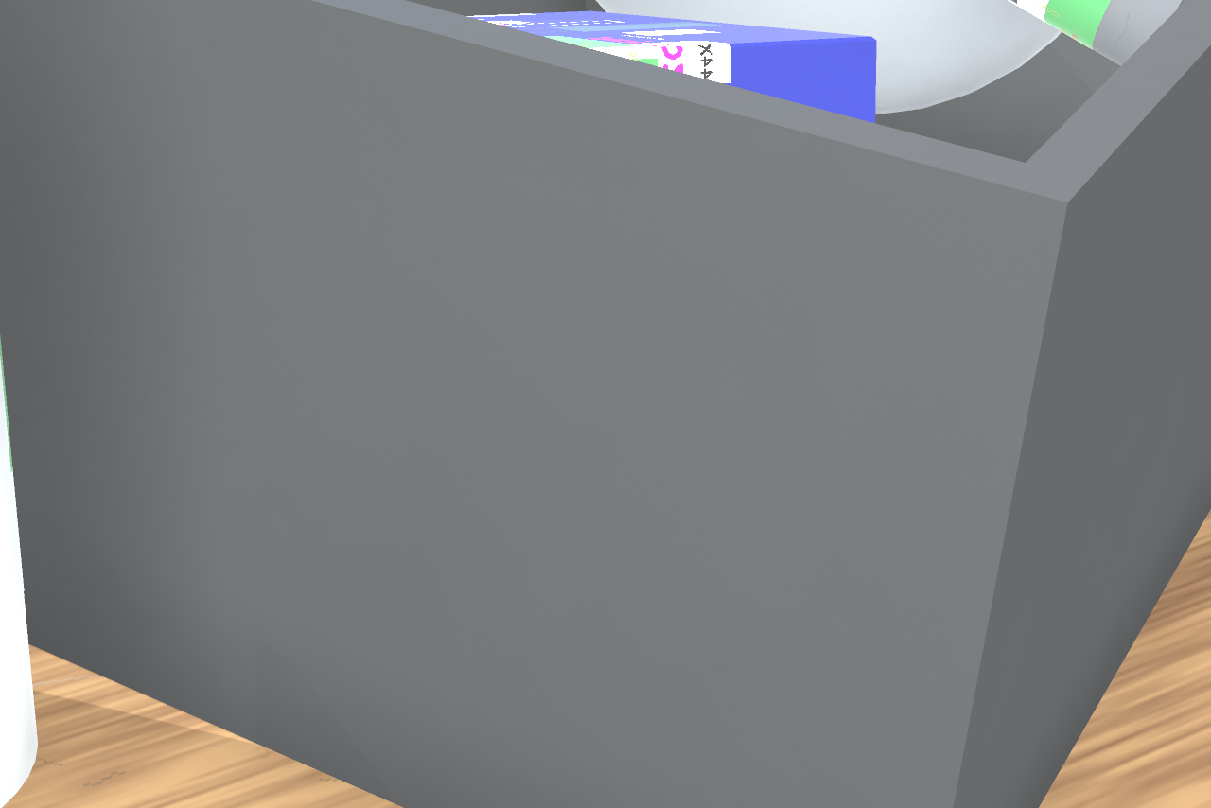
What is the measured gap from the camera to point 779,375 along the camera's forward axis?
0.35 m

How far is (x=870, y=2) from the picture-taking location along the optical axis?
1.820ft

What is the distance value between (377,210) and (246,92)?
0.03 m

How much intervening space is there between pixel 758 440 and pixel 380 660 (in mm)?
108

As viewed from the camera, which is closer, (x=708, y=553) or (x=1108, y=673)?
(x=708, y=553)

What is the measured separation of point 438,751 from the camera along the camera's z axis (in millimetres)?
431

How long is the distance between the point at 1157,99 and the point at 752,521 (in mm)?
97

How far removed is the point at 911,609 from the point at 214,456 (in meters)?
0.15

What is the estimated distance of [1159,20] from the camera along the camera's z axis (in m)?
0.52

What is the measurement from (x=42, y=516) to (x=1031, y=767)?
215mm

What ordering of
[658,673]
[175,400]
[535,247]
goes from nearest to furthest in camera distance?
1. [535,247]
2. [658,673]
3. [175,400]

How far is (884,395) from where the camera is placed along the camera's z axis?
34.3 centimetres

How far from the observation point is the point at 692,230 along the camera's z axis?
34.7 centimetres

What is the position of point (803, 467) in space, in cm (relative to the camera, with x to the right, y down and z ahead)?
(3.3, 1.1, 35.6)

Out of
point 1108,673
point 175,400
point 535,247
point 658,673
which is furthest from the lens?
point 1108,673

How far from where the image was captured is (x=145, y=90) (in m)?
0.39

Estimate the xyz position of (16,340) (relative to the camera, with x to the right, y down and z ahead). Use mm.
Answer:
(-121, -13, 440)

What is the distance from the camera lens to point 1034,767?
435mm

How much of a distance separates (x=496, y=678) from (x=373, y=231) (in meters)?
0.09

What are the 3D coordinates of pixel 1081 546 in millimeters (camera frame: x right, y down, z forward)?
(91, 27, 408)

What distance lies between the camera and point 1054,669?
0.42 m

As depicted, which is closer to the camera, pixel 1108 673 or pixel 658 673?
pixel 658 673
